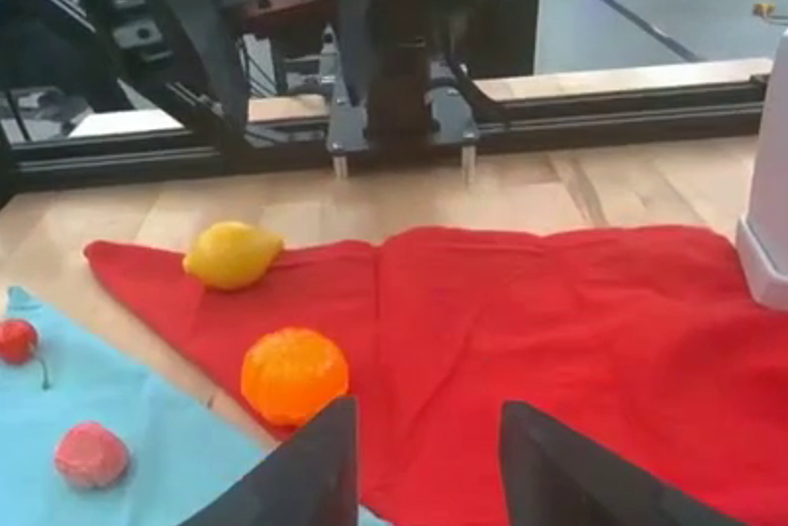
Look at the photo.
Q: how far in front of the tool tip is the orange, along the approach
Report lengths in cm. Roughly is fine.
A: 18 centimeters
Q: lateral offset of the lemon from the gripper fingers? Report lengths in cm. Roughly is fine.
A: left by 9 centimeters
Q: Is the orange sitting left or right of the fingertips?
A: left
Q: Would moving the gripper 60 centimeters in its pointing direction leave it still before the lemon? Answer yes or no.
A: no
